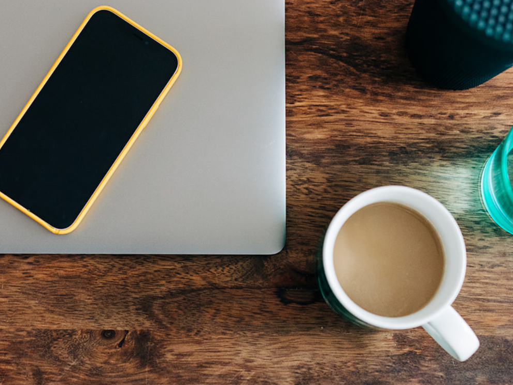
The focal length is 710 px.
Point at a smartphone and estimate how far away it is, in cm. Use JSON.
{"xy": [81, 120], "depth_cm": 52.5}
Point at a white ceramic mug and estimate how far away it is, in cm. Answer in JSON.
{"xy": [442, 296], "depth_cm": 46.5}
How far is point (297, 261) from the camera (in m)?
0.54
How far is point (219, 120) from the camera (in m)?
0.53
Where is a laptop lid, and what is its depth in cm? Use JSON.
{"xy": [11, 55], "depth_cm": 53.6}
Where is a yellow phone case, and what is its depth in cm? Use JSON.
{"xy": [121, 153], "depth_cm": 51.8}
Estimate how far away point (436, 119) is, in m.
0.55
